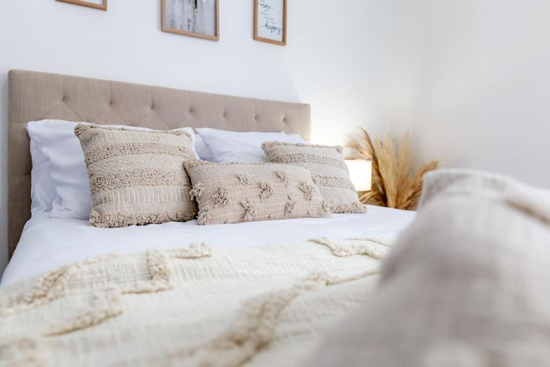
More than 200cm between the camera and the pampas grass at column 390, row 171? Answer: yes
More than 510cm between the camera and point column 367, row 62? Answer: no
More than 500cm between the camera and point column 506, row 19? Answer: no
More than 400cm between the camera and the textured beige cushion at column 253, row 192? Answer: no
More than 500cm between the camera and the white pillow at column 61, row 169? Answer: no
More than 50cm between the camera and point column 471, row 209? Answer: yes
